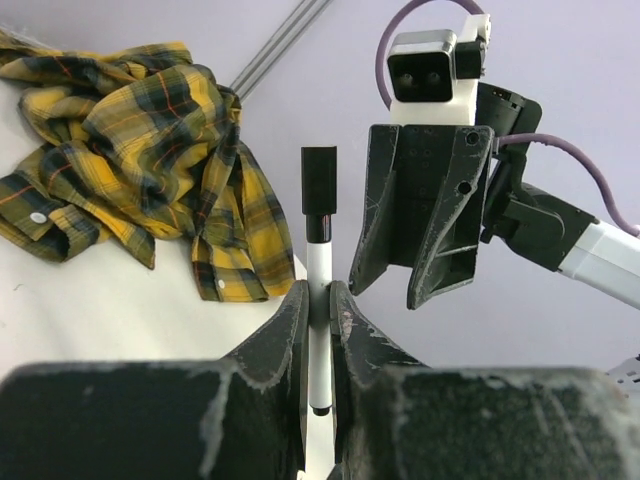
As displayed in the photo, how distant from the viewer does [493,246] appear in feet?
2.358

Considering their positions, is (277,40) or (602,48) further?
(277,40)

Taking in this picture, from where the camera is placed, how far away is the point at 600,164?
0.652 m

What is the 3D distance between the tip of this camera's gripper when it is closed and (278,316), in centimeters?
4.4

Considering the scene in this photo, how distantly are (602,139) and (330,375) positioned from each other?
71.7cm

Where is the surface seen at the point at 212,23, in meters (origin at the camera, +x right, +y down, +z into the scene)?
(-0.210, -0.399, 0.715)

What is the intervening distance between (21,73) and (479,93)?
1.642 feet

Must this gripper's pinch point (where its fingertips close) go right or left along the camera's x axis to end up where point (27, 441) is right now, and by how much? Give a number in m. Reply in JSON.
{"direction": "left", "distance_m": 0.021}

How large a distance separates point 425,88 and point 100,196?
0.350 meters

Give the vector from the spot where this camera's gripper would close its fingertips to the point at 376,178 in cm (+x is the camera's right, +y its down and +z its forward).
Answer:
(3.6, -5.9, 10.8)

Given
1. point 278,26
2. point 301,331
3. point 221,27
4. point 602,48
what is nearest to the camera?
point 301,331

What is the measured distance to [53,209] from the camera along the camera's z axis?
1.234ft

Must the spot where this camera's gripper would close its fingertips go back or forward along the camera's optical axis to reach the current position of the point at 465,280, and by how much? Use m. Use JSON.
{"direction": "forward", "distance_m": 0.101}

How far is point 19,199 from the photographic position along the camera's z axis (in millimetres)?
355

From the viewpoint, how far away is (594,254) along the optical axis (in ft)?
1.102

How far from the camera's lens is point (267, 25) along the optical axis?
0.801 metres

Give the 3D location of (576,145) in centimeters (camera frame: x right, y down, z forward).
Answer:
(43.0, -16.1, 66.3)

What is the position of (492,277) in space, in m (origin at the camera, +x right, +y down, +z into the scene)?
(0.309, 0.071, 0.722)

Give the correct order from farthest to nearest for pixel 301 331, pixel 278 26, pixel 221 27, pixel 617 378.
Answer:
pixel 278 26 → pixel 221 27 → pixel 617 378 → pixel 301 331

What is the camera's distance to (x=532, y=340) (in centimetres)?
70.5

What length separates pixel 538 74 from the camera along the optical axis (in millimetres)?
678

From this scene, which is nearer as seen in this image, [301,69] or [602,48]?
[602,48]

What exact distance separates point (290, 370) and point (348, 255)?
0.753 meters

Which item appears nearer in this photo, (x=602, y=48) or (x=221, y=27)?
(x=602, y=48)

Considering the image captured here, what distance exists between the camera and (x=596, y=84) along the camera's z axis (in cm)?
64.8

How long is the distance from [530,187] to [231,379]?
373mm

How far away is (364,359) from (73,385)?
0.054 m
